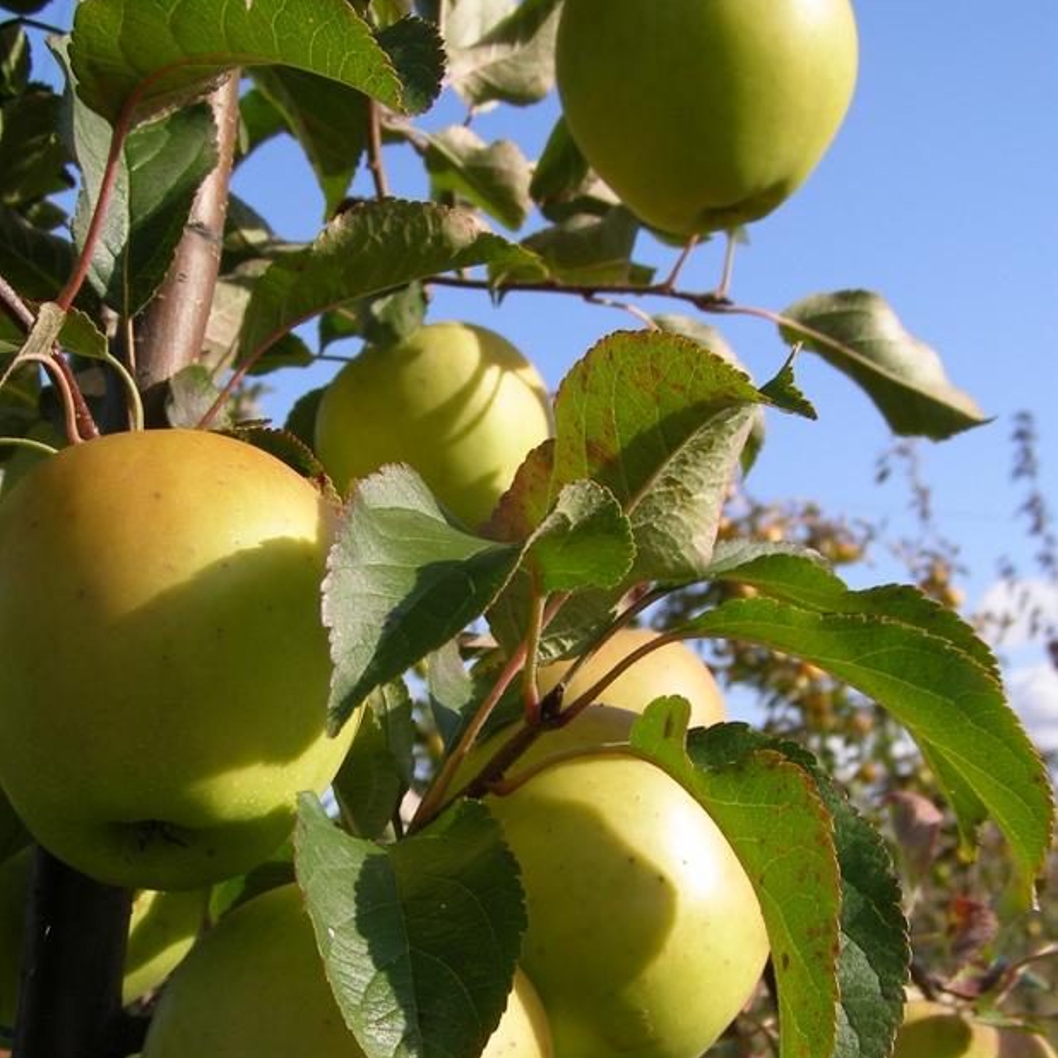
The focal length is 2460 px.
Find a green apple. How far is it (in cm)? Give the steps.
Position in the image: (153, 653)
Edges: (153, 433), (156, 885)
Span in pixels = √((156 - 153)² + (885 - 433)²) = 452 px
Actual span ≈ 7.8 cm
Distance from the camera = focal length × actual span / span in pixels = 2460 × 7.8 / 452 = 42.5 cm
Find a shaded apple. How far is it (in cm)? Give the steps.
Position in the image: (437, 415)
Edges: (317, 418), (550, 411)
Span in pixels = √((550 - 317)² + (418 - 411)²) = 233 px
Actual span ≈ 5.9 cm
Distance from the camera = focal length × actual span / span in pixels = 2460 × 5.9 / 233 = 62.3 cm
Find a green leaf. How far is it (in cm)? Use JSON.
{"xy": [784, 894], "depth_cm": 42.5}
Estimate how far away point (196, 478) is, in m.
0.430
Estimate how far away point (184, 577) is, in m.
0.419
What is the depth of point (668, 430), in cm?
44.9
